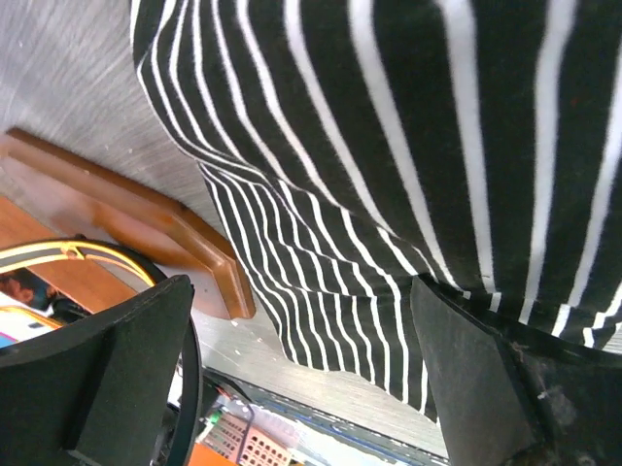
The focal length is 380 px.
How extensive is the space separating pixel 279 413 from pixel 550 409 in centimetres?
63.6

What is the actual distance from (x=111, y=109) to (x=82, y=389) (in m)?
0.144

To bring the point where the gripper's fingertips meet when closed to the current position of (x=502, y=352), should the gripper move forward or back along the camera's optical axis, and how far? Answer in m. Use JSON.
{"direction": "back", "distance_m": 0.069}

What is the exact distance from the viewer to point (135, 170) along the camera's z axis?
21.4 centimetres

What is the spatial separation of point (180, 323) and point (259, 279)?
0.061 m

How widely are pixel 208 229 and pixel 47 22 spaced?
4.64 inches

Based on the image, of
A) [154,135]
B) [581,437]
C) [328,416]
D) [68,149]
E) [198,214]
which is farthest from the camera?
[328,416]

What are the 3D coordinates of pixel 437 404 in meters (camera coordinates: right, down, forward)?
(0.042, 0.053, 0.121)

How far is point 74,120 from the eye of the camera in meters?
0.206

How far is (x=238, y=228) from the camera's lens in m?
0.172

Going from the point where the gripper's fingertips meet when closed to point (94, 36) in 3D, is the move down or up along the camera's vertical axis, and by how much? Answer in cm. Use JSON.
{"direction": "up", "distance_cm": 9.5}

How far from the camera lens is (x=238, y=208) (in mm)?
162

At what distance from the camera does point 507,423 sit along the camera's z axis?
79 millimetres

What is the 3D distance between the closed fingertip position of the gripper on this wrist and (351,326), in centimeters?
4.8

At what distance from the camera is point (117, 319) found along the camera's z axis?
96mm

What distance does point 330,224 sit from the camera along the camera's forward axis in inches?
5.16

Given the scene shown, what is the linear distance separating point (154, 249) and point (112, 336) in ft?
0.574

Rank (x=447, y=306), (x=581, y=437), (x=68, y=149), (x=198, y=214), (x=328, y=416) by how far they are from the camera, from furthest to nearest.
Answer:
(x=328, y=416)
(x=68, y=149)
(x=198, y=214)
(x=447, y=306)
(x=581, y=437)

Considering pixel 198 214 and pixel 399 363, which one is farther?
pixel 198 214

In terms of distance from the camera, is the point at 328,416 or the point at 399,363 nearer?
the point at 399,363

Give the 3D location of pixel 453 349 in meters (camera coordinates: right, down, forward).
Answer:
(0.042, 0.031, 0.107)

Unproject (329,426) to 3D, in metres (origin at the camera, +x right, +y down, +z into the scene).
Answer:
(0.033, 0.260, 0.520)

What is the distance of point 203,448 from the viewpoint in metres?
1.006

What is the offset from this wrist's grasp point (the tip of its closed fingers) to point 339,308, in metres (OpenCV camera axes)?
(0.018, 0.015, 0.030)

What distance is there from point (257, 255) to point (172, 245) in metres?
0.077

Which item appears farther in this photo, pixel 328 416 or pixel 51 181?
pixel 328 416

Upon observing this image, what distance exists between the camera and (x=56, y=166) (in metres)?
0.240
